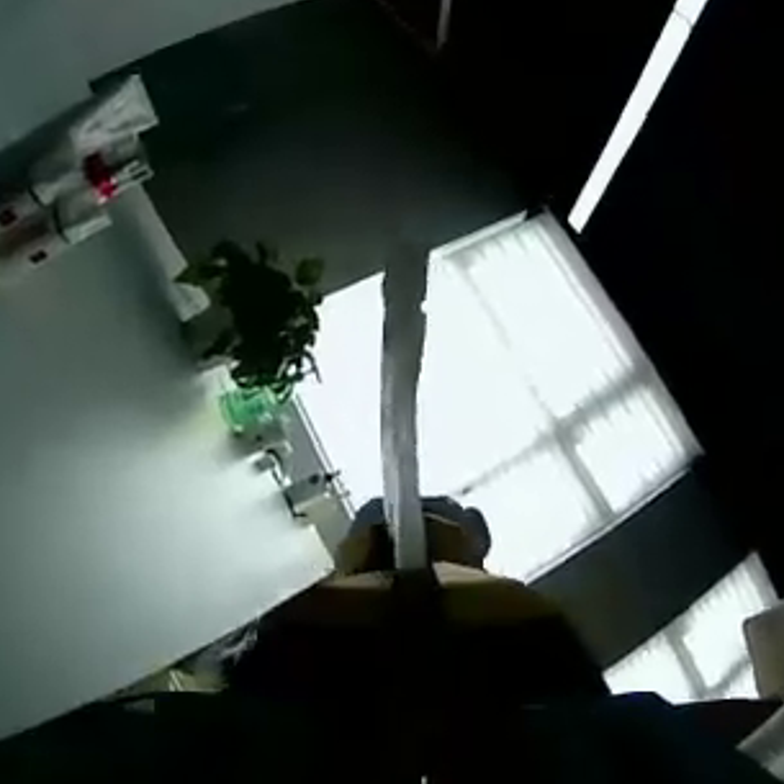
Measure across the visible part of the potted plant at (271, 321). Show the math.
True span ≈ 27.3 cm
Opposite edges: (201, 315), (316, 325)
Apparent span = √((316 − 201)² + (325 − 315)²) = 115 px
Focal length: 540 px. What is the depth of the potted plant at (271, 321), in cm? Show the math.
Depth = focal length × true span ÷ apparent span = 540 × 27.3 ÷ 115 = 128.2 cm
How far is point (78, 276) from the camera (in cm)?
59.3
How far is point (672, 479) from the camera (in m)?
2.65
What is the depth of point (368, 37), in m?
3.53
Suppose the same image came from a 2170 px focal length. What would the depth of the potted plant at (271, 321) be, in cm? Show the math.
Depth = focal length × true span ÷ apparent span = 2170 × 27.3 ÷ 115 = 515.1 cm
